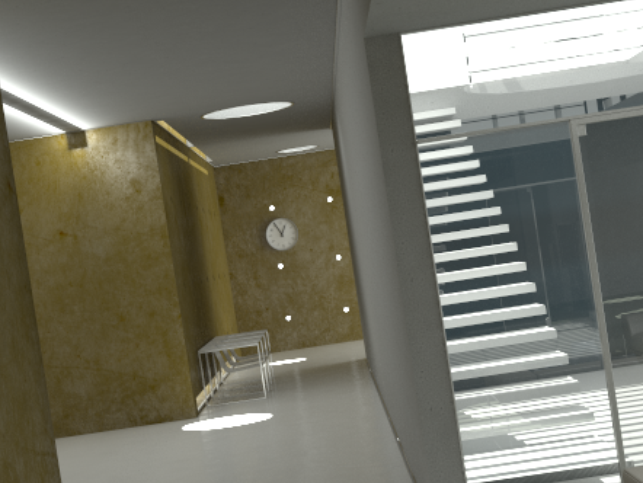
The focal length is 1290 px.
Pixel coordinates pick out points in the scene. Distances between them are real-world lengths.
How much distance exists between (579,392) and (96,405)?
26.8 feet

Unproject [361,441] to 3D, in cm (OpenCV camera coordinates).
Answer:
(33, 166, 1064)

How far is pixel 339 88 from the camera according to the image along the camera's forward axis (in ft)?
40.0

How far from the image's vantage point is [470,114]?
6.93 meters

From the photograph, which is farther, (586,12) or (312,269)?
(312,269)

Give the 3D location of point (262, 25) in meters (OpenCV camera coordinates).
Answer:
(-0.43, -1.57, 9.46)

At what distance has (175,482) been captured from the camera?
996 cm

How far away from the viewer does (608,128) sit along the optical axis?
22.6ft

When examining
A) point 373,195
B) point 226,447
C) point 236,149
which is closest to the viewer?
point 373,195

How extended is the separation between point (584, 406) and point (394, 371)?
2505 millimetres

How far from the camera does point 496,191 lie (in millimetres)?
6928

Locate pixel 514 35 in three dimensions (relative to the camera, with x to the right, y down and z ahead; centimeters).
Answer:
(102, -109, 693)

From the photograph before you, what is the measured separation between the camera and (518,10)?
22.4 ft

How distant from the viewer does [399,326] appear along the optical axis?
769 cm

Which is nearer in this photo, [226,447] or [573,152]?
[573,152]

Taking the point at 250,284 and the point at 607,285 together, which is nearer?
the point at 607,285

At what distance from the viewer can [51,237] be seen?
46.2 ft

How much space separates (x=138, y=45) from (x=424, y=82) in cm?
324

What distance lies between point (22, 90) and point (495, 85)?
5.14 m

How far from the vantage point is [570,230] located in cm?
692

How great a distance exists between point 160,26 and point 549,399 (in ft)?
12.6

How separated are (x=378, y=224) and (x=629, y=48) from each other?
2.11 metres

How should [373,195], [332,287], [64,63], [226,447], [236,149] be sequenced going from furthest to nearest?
[332,287]
[236,149]
[226,447]
[64,63]
[373,195]
